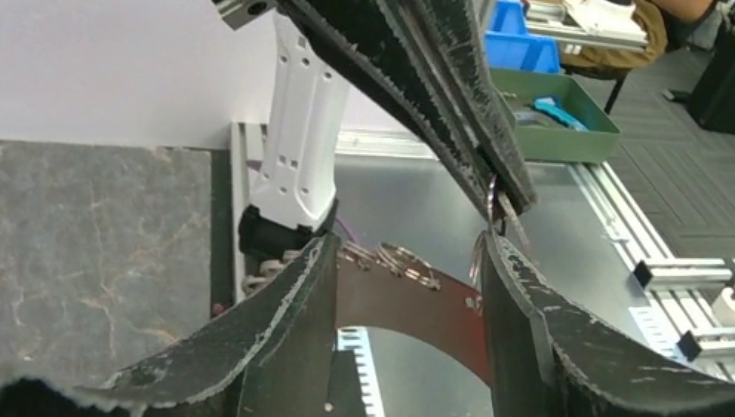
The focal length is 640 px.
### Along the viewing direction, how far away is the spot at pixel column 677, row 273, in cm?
80.7 centimetres.

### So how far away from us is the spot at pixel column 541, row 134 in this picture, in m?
0.944 metres.

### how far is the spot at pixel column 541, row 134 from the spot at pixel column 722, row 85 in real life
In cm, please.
250.0 centimetres.

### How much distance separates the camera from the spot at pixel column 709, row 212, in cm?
242.2 centimetres.

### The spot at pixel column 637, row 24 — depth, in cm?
145.5 centimetres.

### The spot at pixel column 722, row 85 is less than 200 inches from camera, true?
Yes.

